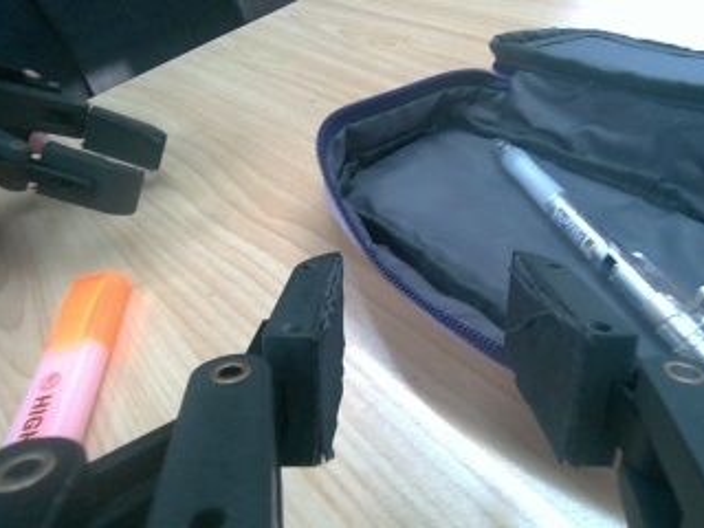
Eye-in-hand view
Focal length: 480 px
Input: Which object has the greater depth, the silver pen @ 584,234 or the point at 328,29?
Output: The more distant is the point at 328,29.
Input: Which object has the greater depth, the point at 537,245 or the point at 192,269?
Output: The more distant is the point at 192,269.
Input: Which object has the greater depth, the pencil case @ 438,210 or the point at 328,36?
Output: The more distant is the point at 328,36.
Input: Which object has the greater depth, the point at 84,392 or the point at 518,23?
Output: The more distant is the point at 518,23.
